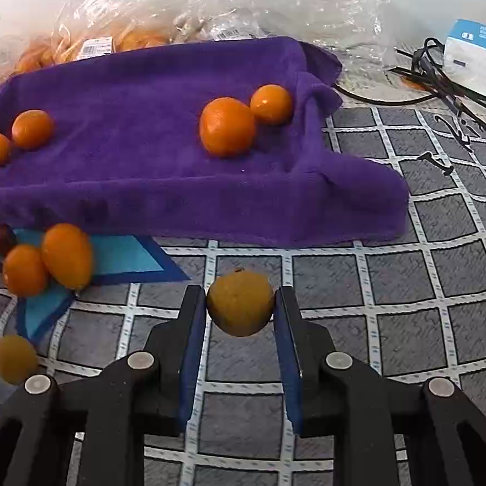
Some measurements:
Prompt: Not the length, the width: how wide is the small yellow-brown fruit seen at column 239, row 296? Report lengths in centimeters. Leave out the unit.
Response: 2.3

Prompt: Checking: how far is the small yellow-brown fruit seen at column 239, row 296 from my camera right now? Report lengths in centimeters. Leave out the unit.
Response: 10.9

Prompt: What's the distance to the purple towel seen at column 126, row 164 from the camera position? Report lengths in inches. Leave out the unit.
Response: 9.7

